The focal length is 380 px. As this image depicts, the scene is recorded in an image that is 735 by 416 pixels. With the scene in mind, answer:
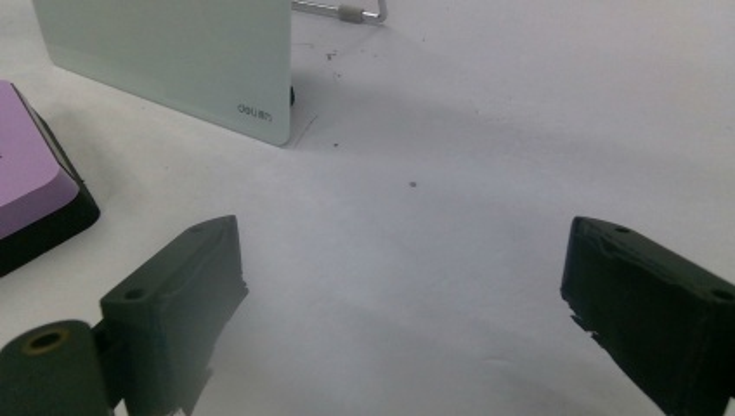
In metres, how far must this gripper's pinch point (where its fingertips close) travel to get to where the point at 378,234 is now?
0.042

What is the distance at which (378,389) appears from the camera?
117 millimetres

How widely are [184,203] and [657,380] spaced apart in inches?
6.86

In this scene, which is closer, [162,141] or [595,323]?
[595,323]

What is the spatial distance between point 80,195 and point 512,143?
0.642 feet

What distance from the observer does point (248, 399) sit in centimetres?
11.8

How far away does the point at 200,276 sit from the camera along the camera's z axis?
7.4 cm

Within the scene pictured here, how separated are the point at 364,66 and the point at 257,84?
3.19 inches

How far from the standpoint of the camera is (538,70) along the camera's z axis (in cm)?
21.9

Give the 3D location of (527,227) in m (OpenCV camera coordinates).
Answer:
(0.064, 0.008, 0.150)

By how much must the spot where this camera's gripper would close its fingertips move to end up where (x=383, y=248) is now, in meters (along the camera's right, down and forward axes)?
(-0.002, 0.010, 0.037)

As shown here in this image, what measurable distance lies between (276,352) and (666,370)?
10.5cm

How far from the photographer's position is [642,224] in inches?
5.82

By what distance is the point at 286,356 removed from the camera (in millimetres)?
125

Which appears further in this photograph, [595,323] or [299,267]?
[299,267]

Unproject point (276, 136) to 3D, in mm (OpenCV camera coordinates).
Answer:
(-45, -35, 187)

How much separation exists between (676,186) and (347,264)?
0.469 ft

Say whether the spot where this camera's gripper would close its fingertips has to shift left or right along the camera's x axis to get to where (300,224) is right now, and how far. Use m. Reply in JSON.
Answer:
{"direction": "left", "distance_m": 0.037}

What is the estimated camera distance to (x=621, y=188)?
0.524 feet

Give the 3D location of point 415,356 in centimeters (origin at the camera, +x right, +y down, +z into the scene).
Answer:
(1.6, 4.8, 12.2)

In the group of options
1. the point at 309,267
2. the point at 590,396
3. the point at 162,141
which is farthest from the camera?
the point at 162,141

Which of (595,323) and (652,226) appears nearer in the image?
(595,323)

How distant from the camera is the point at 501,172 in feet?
0.559

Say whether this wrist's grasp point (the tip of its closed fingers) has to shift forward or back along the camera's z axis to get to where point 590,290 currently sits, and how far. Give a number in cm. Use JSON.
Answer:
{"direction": "back", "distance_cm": 3.2}

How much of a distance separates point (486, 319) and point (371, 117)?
120 millimetres

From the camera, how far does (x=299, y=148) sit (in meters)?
0.190

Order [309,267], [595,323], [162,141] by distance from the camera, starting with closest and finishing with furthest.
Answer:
[595,323] < [309,267] < [162,141]
